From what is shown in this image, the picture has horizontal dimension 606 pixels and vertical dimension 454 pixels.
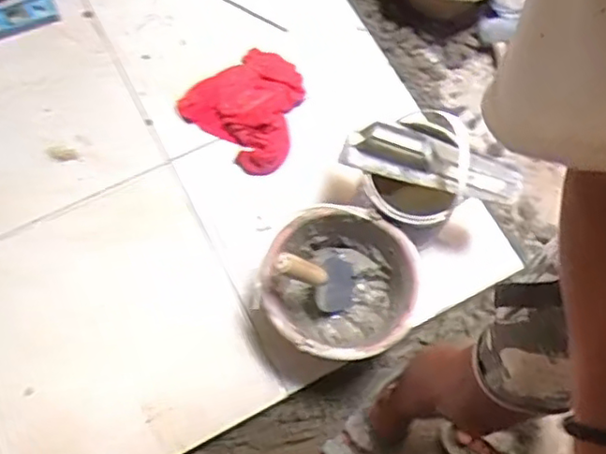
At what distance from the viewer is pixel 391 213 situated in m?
1.08

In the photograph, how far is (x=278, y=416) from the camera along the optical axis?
3.781ft

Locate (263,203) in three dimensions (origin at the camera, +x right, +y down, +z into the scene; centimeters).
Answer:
(-8.1, -4.8, 134.9)

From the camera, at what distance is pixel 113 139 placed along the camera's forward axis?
1.35 metres

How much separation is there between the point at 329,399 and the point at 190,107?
64.2cm

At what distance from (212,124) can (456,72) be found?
55.1cm

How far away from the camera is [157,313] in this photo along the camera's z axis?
127.5 cm

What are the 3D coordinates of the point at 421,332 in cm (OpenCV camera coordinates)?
(21.9, 19.4, 120.6)

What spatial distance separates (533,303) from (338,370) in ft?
1.99

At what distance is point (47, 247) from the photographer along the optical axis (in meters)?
1.25

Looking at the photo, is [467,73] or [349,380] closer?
[349,380]

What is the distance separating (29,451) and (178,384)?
0.27m

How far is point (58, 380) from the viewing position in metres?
1.17

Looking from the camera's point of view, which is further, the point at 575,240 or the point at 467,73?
the point at 467,73

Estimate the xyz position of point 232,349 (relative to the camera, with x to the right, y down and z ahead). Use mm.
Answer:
(-131, 229, 1224)

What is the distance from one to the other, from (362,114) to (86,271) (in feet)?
2.18

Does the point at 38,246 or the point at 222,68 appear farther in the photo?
the point at 222,68

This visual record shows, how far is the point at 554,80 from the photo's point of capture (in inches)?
12.74

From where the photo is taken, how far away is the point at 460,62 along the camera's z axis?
144.3 centimetres

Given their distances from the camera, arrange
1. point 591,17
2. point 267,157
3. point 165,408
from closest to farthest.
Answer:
point 591,17, point 165,408, point 267,157

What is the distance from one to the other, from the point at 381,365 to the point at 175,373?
0.38 meters

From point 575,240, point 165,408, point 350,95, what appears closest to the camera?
point 575,240

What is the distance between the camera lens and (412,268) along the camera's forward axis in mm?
1138
